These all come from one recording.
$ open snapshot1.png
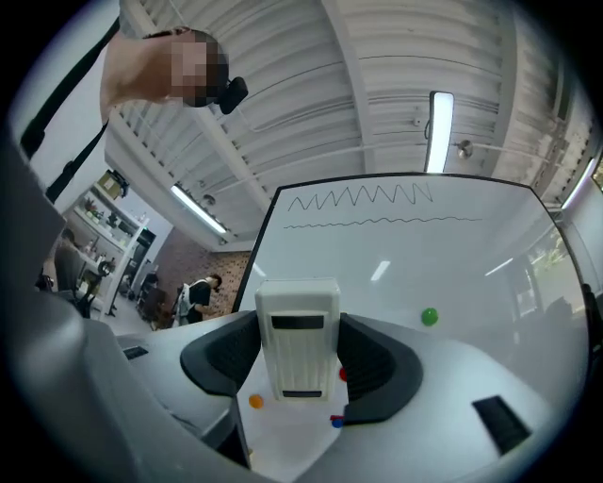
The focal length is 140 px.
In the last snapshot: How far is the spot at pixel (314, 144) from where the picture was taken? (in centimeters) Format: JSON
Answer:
{"answer_cm": 148.8}
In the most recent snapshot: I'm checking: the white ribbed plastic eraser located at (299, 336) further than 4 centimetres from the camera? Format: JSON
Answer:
{"answer": true}
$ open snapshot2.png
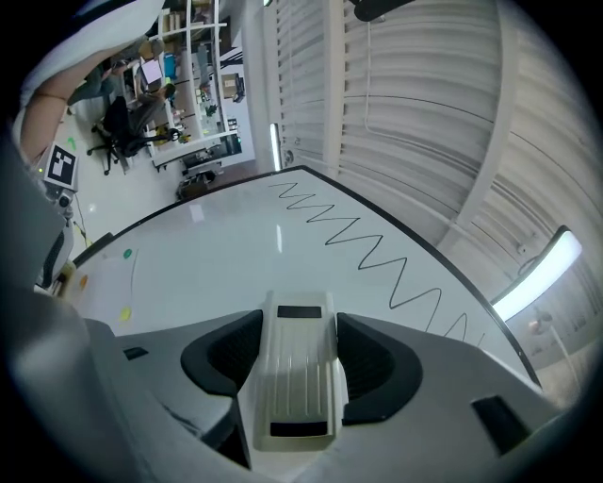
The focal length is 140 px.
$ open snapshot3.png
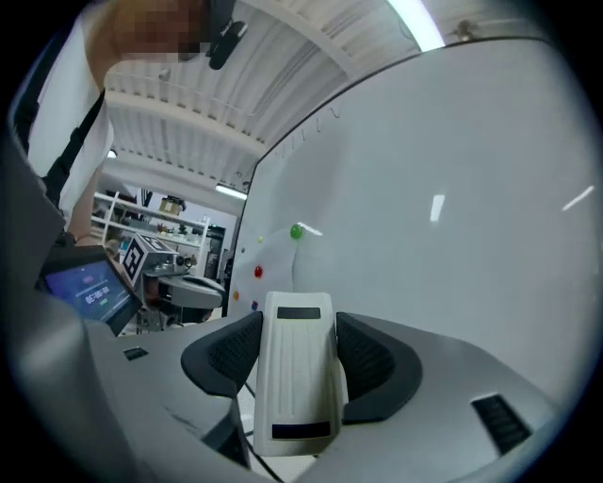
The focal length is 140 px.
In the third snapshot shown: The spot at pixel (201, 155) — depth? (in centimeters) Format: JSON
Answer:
{"answer_cm": 212.7}
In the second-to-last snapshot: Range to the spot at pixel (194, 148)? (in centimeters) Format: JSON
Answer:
{"answer_cm": 279.5}
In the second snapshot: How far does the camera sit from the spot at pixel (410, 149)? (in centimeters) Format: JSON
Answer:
{"answer_cm": 98.8}
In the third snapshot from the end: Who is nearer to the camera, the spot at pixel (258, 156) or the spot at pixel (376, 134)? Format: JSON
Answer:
{"answer": "spot at pixel (376, 134)"}
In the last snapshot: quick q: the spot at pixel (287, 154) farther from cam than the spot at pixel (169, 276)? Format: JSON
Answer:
{"answer": true}
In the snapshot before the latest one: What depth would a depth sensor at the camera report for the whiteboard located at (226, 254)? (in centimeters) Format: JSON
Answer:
{"answer_cm": 15.4}
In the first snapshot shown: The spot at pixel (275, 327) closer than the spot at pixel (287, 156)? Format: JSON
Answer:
{"answer": true}
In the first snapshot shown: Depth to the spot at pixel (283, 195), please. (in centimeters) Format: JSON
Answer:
{"answer_cm": 52.1}
